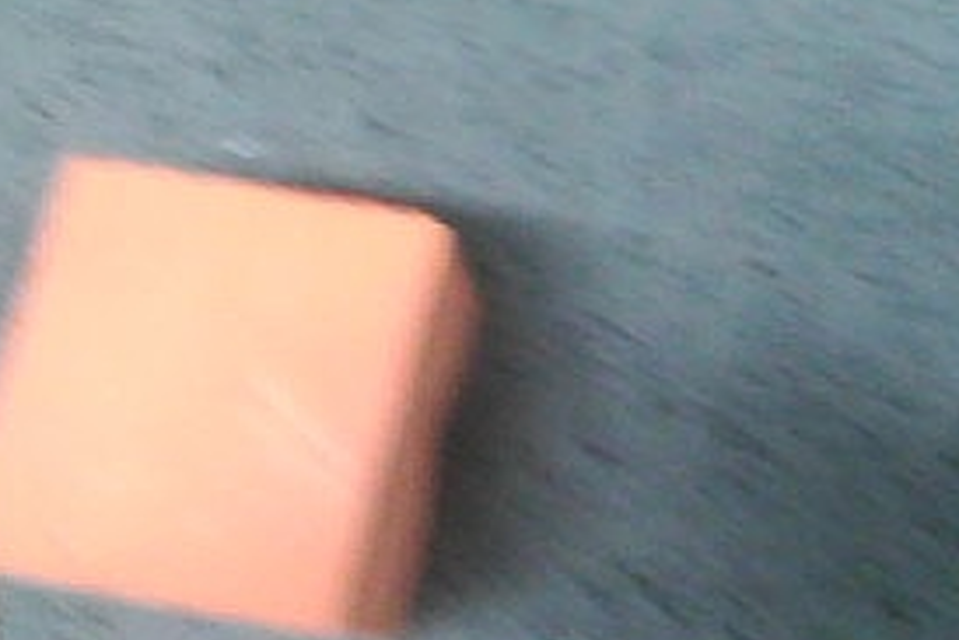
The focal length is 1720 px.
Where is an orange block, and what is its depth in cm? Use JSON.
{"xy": [229, 368], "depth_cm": 25.2}
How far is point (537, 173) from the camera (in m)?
0.326
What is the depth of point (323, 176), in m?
0.327
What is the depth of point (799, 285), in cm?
31.8
